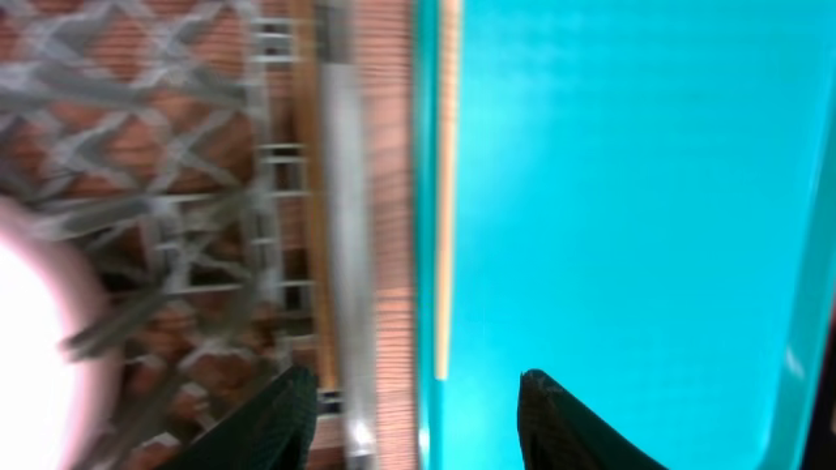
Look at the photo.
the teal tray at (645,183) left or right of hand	Right
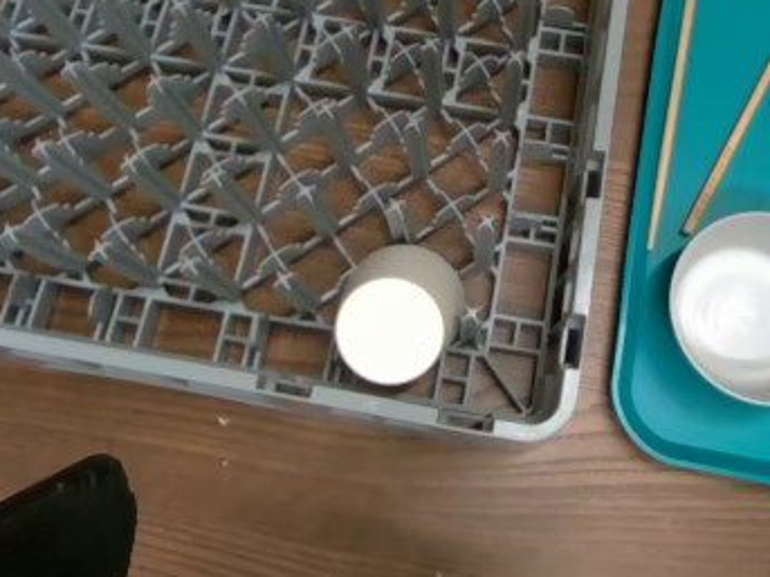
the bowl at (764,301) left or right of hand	Right
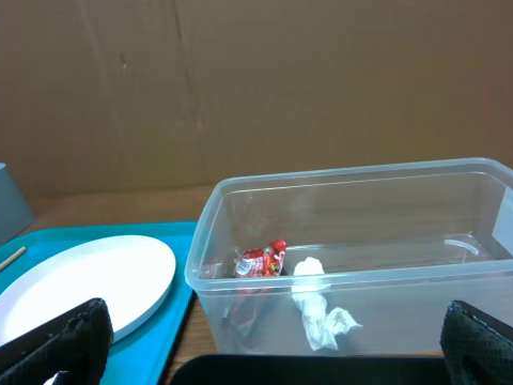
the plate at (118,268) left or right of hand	Left
